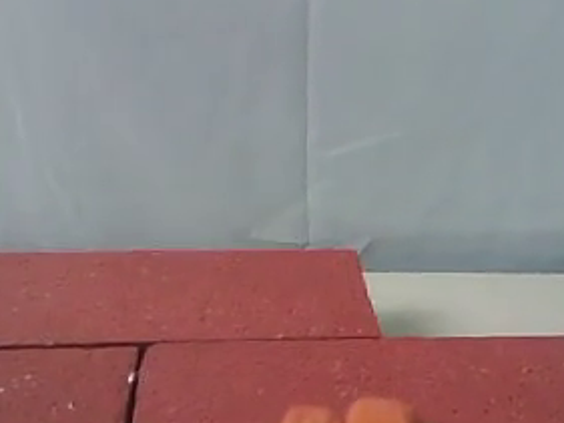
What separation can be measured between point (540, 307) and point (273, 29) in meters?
0.269

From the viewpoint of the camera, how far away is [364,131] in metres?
0.715

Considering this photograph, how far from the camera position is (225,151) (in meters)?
0.723

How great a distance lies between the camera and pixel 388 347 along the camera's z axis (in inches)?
20.39

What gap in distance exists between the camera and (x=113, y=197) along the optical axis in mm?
737

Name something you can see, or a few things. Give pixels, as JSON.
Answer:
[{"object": "end red brick", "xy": [400, 399]}]

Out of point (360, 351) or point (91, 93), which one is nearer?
point (360, 351)

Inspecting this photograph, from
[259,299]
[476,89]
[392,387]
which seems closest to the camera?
[392,387]

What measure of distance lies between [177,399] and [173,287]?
120mm

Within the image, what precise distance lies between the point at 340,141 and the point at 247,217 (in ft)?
0.297

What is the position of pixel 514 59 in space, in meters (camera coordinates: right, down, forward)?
(0.165, -0.109, 0.694)

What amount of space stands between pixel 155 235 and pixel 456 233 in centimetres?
22.6

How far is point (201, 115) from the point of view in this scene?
0.713 metres

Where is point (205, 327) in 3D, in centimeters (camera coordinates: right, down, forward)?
(-4.1, 6.3, 53.7)

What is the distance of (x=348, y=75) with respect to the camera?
2.300 ft

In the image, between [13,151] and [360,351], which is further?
[13,151]

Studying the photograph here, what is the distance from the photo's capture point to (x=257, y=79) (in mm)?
703

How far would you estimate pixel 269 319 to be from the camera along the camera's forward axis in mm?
547
